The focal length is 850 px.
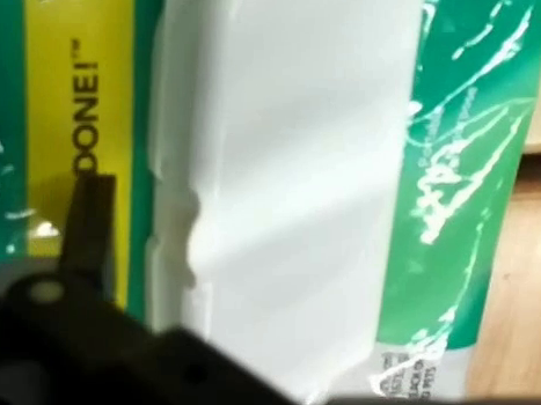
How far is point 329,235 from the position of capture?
0.193m

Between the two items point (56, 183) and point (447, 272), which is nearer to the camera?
point (56, 183)

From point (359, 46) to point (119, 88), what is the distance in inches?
1.98

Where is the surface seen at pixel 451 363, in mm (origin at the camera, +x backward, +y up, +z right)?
(-250, -45, 50)

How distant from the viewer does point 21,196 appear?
16.2cm

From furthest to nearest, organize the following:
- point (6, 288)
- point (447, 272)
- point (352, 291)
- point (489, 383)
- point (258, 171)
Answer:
1. point (489, 383)
2. point (447, 272)
3. point (352, 291)
4. point (258, 171)
5. point (6, 288)

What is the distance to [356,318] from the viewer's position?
0.697 ft

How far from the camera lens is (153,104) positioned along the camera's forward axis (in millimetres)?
163

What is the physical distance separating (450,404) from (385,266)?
111 mm

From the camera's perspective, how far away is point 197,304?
0.176 metres

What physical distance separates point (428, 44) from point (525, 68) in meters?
0.032

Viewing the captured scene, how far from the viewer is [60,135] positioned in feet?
0.521

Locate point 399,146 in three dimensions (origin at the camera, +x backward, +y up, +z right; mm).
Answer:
(-194, 13, 29)

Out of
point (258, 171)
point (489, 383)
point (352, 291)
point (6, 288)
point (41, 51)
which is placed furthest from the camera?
point (489, 383)

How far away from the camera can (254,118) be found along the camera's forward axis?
6.48 inches

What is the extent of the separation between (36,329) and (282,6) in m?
0.079

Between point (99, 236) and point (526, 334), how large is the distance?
8.54 inches

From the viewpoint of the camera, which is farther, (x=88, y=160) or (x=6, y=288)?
(x=88, y=160)

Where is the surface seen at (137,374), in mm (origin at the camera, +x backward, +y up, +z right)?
(-92, -18, -14)

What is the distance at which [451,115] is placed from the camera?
204mm

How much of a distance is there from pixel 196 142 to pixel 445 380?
0.127m

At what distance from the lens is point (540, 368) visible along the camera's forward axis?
0.324 metres

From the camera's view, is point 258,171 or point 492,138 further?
point 492,138
